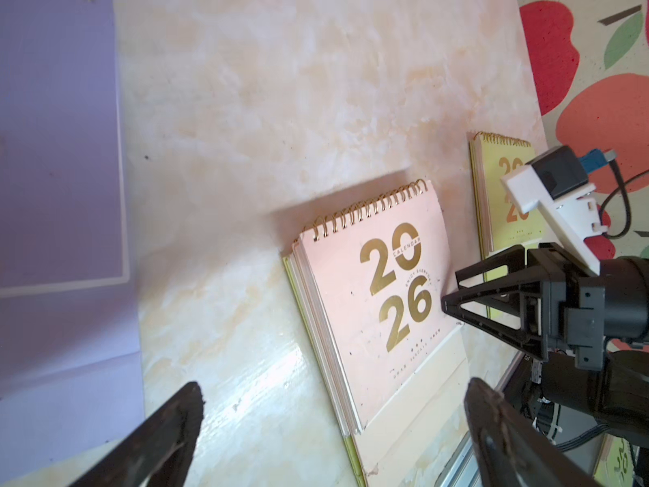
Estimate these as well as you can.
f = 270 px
From the viewpoint of this photo, the surface at column 545, row 371 is 36.2 centimetres away.
From the viewpoint of this photo, the surface at column 572, row 23 is 44.0 centimetres away.
The actual distance between the surface at column 388, row 462 and the surface at column 448, row 39 is close to 42.0 centimetres.
Straight-line distance, the surface at column 132, row 244 to the surface at column 11, row 332: 5.4 centimetres.
The surface at column 495, row 25 lies at a distance from the surface at column 572, row 23 of about 18.2 centimetres.
The surface at column 132, row 244 is at a depth of 14.9 centimetres.
The depth of the surface at column 11, row 332 is 11.9 centimetres.
Out of the surface at column 388, row 462 and the surface at column 495, row 25, closest to the camera is the surface at column 388, row 462.
